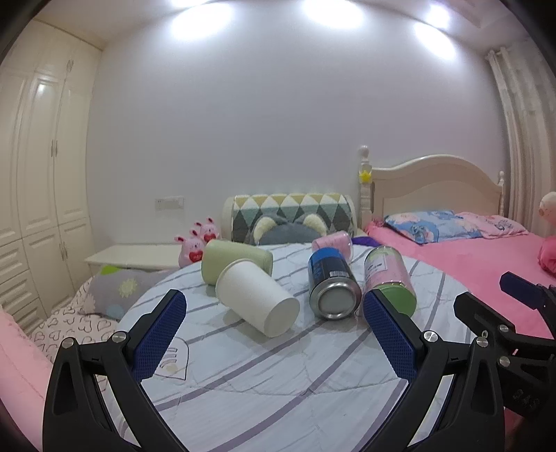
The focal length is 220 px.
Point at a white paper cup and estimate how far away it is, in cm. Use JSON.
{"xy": [255, 301], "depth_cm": 21.7}
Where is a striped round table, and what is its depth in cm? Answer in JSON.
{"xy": [263, 375], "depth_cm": 16.3}
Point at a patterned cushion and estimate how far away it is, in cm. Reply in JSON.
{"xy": [291, 217], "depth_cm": 112.7}
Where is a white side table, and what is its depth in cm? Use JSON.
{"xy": [132, 255], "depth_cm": 122.0}
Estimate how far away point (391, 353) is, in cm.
7.1
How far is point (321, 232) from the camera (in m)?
1.04
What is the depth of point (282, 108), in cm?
117.3
